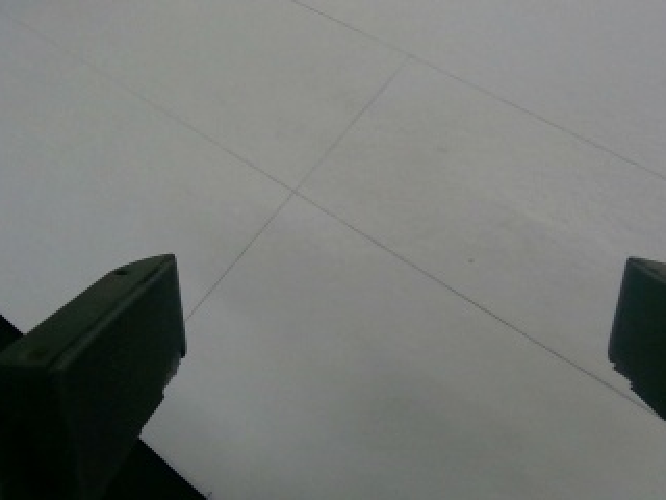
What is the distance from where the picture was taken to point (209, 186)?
202 millimetres

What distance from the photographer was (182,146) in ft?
0.69

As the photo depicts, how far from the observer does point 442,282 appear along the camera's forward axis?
6.97 inches

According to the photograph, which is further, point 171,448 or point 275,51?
point 275,51

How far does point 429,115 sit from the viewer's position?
0.21 meters

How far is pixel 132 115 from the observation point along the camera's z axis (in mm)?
221

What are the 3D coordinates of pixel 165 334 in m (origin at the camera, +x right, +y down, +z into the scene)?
(-0.031, 0.015, 0.084)

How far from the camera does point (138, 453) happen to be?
0.16m

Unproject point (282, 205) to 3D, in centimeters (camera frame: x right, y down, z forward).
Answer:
(-2.2, -1.9, 19.6)

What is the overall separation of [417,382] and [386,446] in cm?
2.5

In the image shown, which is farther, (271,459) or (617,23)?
(617,23)

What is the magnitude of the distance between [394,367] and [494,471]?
48 millimetres

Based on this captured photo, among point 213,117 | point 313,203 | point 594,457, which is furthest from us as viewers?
point 213,117

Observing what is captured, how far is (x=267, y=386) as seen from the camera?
16.8 centimetres

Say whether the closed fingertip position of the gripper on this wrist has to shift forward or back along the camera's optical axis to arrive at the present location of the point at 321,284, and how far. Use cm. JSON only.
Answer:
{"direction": "forward", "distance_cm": 6.9}

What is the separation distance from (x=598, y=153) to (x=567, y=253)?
2.04 inches

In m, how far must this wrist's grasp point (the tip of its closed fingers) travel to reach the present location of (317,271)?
0.07

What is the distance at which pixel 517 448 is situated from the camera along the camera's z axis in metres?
0.15

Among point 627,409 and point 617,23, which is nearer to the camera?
point 627,409

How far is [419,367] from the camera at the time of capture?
6.53 inches

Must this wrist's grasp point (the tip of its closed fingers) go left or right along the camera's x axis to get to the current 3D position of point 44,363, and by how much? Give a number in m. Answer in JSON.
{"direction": "left", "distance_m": 0.049}

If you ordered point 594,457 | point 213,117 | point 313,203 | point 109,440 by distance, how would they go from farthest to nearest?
point 213,117 → point 313,203 → point 594,457 → point 109,440

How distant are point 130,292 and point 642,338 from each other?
3.69 inches

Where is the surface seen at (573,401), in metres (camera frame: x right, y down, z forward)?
(0.086, 0.054, 0.156)

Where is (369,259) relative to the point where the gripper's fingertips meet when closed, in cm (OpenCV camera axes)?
(0.1, -0.3, 7.1)

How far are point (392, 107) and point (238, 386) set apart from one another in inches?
5.49

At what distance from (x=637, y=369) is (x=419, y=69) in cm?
17.4
